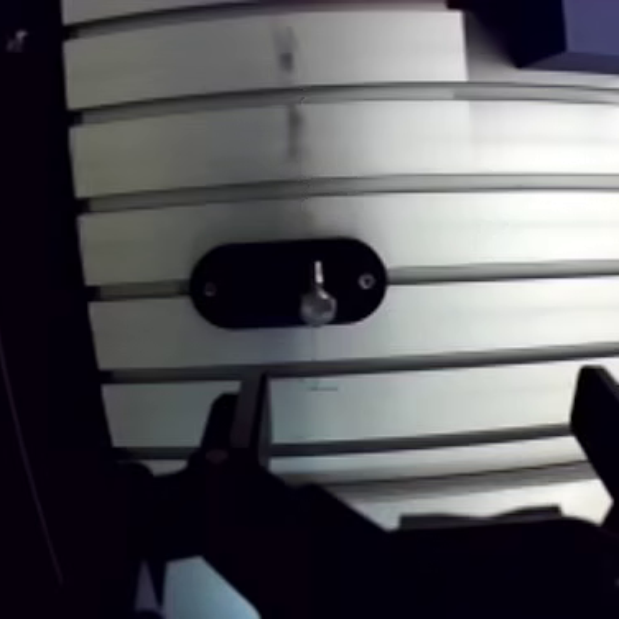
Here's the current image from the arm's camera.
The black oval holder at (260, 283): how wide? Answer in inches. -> 1.8 inches
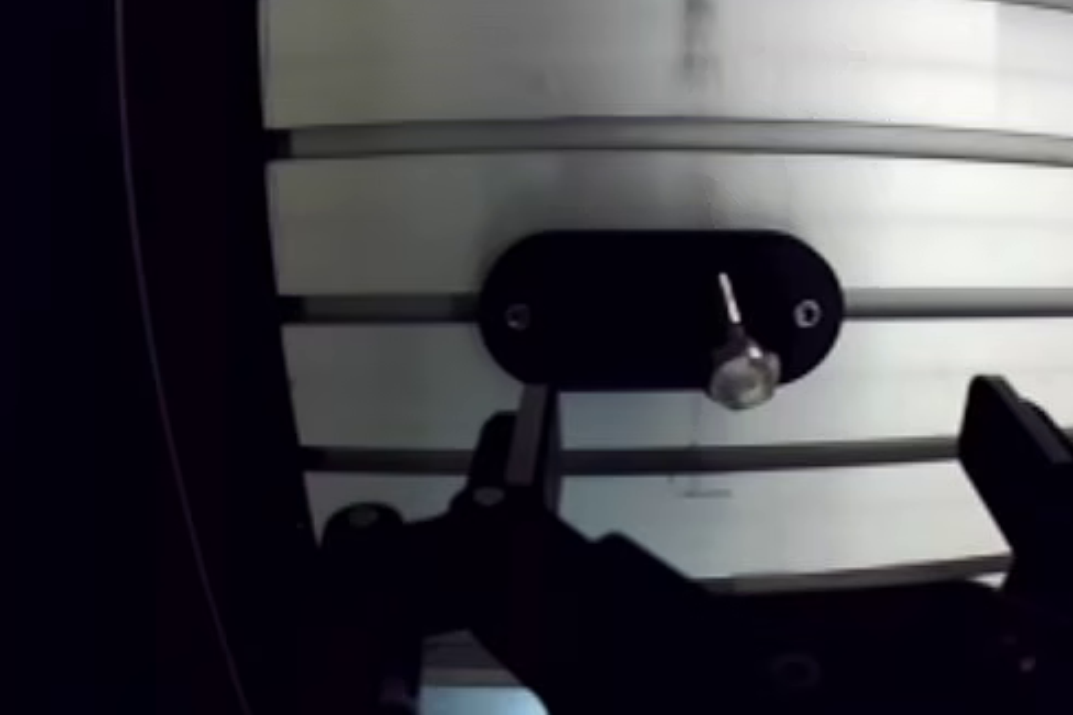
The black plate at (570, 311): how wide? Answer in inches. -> 1.7 inches
